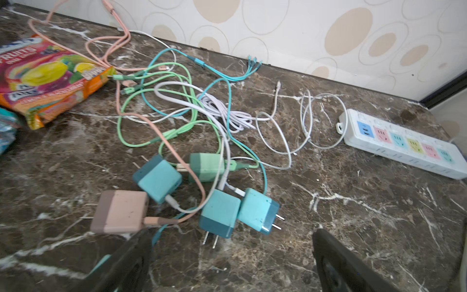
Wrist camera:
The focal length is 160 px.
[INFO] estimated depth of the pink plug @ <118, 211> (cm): 17.4
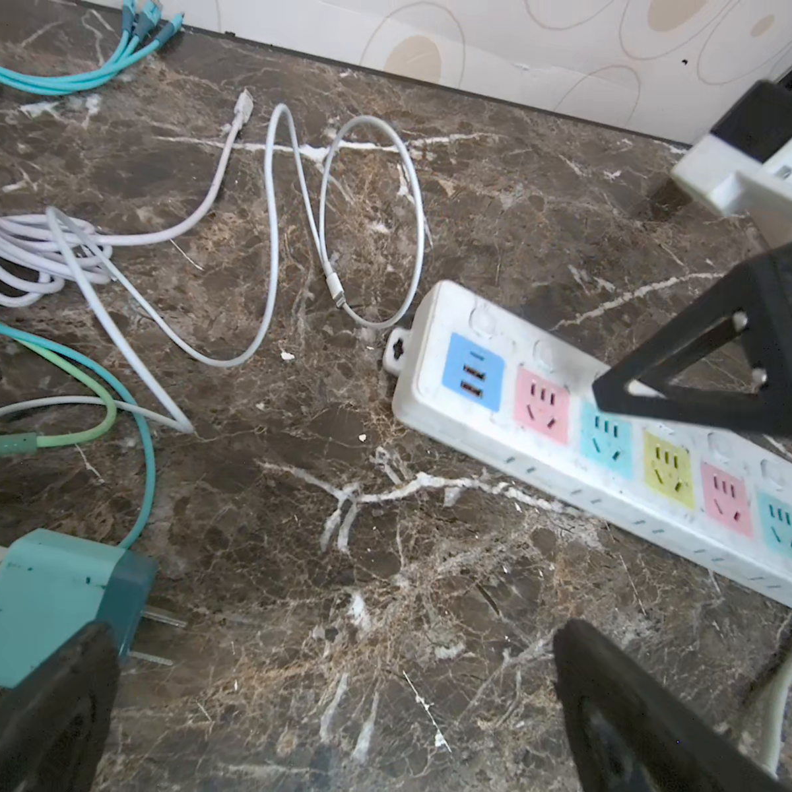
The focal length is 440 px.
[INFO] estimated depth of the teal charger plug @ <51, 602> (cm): 14.0
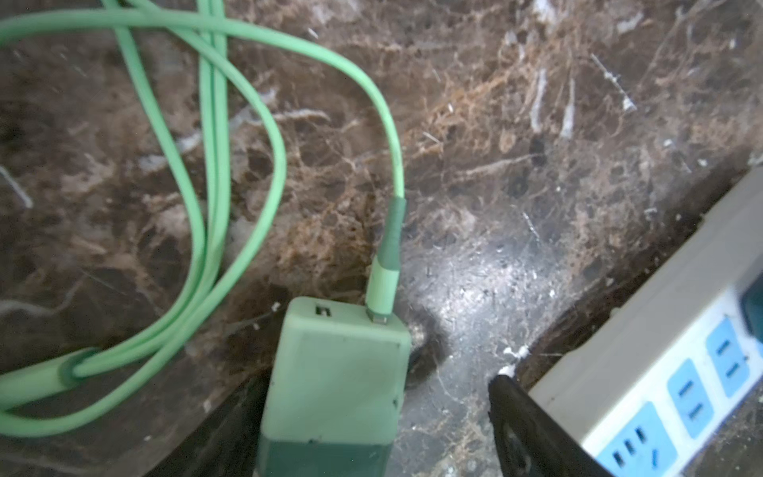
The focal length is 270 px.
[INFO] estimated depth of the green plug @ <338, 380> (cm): 7.6
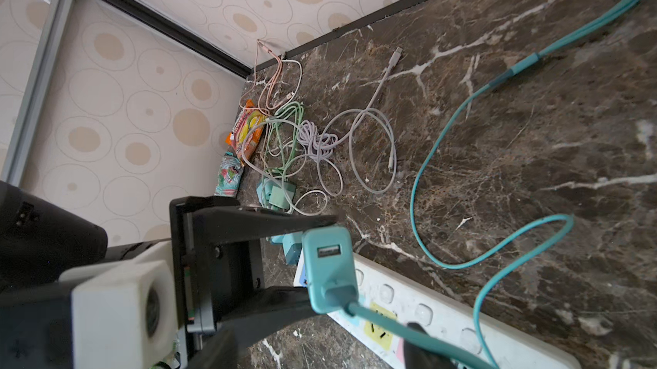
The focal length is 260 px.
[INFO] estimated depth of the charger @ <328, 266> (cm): 13.4
